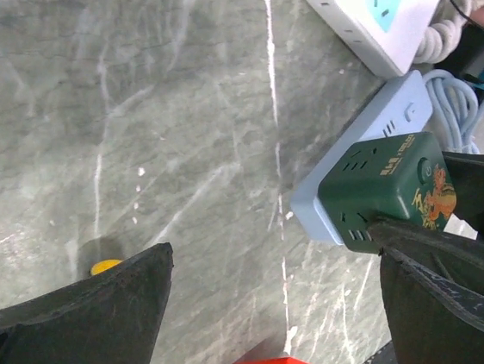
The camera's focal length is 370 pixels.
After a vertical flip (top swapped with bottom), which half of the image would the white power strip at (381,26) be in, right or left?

right

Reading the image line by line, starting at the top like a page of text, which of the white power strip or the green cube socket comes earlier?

the white power strip

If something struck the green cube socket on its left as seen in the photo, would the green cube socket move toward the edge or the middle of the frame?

the edge

